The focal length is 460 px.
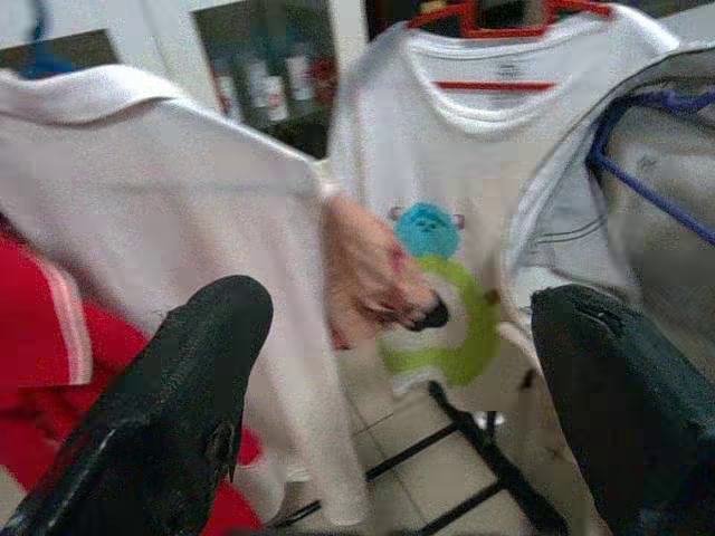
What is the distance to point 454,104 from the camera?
48.9 centimetres

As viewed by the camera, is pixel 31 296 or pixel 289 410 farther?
pixel 289 410

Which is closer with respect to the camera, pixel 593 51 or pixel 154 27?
pixel 593 51

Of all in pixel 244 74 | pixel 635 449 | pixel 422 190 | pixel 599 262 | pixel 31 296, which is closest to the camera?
pixel 635 449

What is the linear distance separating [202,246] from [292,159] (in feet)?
0.387

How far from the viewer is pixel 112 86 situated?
26.9 cm

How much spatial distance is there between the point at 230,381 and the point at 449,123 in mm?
471

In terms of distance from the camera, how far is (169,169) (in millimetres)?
303

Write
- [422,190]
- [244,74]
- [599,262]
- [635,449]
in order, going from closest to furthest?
[635,449]
[599,262]
[422,190]
[244,74]

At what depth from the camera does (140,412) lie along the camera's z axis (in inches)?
2.30

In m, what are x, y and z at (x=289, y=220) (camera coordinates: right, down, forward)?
(-0.048, -0.032, 0.305)

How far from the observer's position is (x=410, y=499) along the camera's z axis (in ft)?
2.774

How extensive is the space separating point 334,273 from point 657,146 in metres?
0.272

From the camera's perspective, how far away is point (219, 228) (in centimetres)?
32.6

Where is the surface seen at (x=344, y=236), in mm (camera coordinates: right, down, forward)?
(-12, -21, 305)

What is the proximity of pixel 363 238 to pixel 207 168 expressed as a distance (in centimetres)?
11.1

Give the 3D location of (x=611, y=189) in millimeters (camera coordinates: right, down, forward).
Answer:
(214, -68, 386)

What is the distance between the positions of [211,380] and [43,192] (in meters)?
0.369

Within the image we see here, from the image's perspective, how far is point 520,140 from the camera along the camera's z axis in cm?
47.2

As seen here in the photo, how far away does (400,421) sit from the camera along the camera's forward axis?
955mm

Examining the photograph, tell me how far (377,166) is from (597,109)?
264 mm

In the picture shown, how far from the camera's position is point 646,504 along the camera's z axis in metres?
0.065

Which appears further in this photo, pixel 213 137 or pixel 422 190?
pixel 422 190
